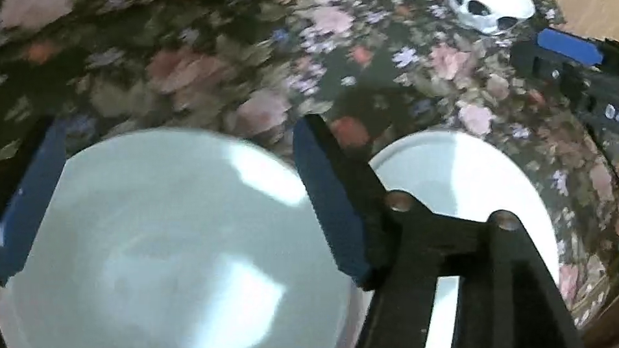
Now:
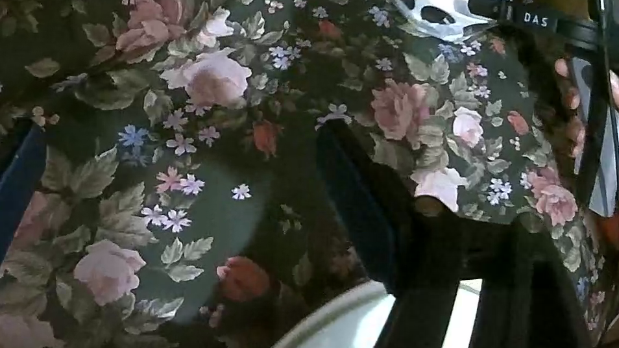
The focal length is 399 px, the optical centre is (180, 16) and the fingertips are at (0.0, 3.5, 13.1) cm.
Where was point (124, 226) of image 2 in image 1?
[276, 84]
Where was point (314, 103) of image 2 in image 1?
[393, 45]
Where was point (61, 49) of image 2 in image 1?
out of view
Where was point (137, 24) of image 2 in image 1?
out of view
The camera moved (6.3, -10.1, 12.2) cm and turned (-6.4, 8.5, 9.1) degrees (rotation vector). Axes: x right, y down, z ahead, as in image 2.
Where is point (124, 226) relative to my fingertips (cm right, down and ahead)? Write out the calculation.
Same point in image 1: (276, 84)
Lens distortion: too large to triangulate
Estimated depth ≈ 18.9 cm
Right of the camera ≈ -3.0 cm
Down from the camera ≈ 11.1 cm
From the fingertips = (right, down, depth) − fingertips = (-3.0, 11.1, 18.9) − (0.0, 3.5, 13.1) = (-3.0, 7.6, 5.8) cm
Between the fingers? no
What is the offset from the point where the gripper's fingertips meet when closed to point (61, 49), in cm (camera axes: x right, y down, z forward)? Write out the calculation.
Same point in image 1: out of view, so can't triangulate
Estimated depth ≈ 20.0 cm
Right of the camera = (x − centre x) × depth / focal length = (61 − 180) × 20.0 / 399 = -6.0 cm
Down from the camera = (y − centre y) × depth / focal length = (49 − 16) × 20.0 / 399 = 1.7 cm
From the fingertips = (right, down, depth) − fingertips = (-6.0, 1.7, 20.0) − (0.0, 3.5, 13.1) = (-6.0, -1.8, 6.9) cm
Between the fingers? no
